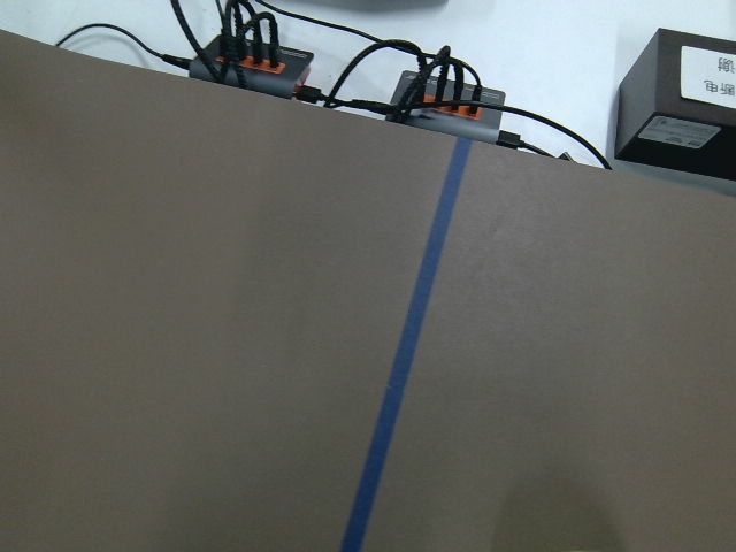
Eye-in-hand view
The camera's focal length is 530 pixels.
Q1. Quick one: depth of the surface at [271, 345]?
Options: 18.1 cm | 30.4 cm
A1. 30.4 cm

Q2. How far is the surface at [178, 71] from where the picture was taken?
Options: 103.7 cm | 47.9 cm
A2. 47.9 cm

Q3. Please tell me the depth of the surface at [429, 148] as seen from the camera.
Options: 71.9 cm | 34.3 cm | 150.7 cm
A3. 34.3 cm

